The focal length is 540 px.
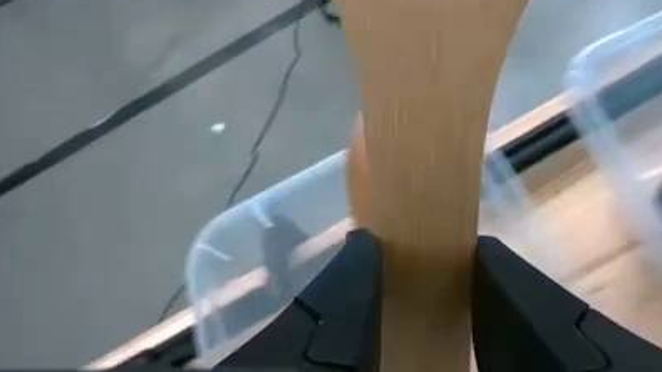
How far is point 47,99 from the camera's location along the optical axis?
2230 millimetres

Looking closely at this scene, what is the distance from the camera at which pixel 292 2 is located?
195.4 cm

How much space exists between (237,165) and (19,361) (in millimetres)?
869

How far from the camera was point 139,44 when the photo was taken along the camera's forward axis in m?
2.173

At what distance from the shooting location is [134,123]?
1.976 meters

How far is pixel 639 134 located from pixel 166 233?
1498mm

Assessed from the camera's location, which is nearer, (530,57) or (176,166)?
(530,57)

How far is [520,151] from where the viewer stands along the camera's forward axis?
429mm

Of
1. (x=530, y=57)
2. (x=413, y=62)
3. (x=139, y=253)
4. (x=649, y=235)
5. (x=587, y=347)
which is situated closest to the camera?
(x=587, y=347)

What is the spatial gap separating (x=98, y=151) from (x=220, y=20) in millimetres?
647

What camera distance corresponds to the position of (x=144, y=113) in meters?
1.980

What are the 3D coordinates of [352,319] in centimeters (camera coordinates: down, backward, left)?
(1.7, -7.2, -0.3)

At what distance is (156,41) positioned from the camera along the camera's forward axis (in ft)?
7.029

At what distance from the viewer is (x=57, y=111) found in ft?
7.132

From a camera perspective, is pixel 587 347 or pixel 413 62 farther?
pixel 413 62

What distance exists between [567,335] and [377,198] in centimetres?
3.9

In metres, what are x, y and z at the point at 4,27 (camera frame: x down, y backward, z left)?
(-0.734, -2.607, 1.504)

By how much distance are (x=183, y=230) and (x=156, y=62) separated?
751mm

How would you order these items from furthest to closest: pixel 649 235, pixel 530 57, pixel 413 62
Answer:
pixel 530 57 > pixel 649 235 > pixel 413 62

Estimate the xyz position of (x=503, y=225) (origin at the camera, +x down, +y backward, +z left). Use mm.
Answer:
(31, -414, -135)

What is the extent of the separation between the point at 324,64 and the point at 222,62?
41.3 centimetres

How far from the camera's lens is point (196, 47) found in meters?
2.038

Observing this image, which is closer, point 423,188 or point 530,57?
point 423,188
